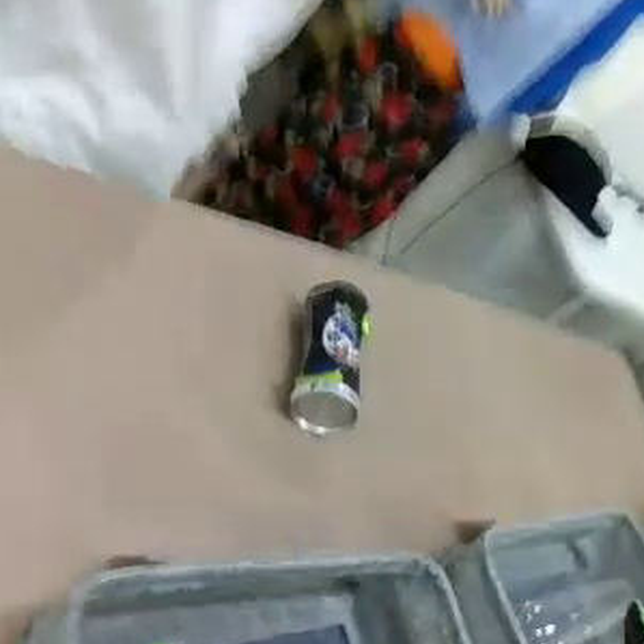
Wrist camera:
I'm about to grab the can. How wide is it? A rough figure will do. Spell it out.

forty-seven millimetres

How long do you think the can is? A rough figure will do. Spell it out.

one hundred thirty-three millimetres

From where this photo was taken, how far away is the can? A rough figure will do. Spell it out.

five hundred ninety-six millimetres

